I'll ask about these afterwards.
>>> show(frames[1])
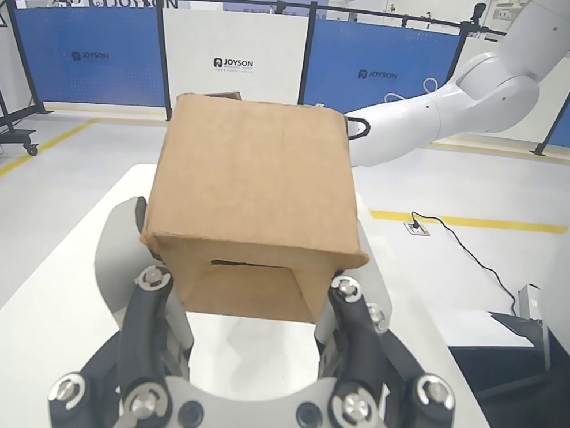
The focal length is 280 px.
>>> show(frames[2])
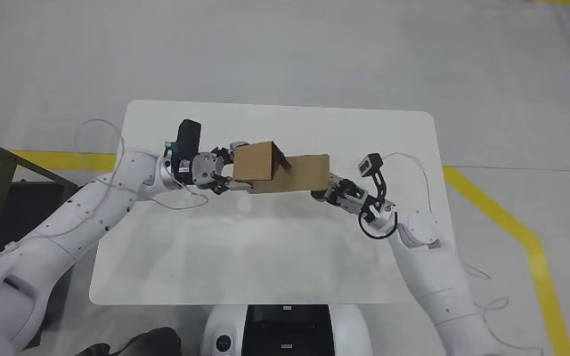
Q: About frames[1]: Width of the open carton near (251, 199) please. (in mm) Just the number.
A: 77
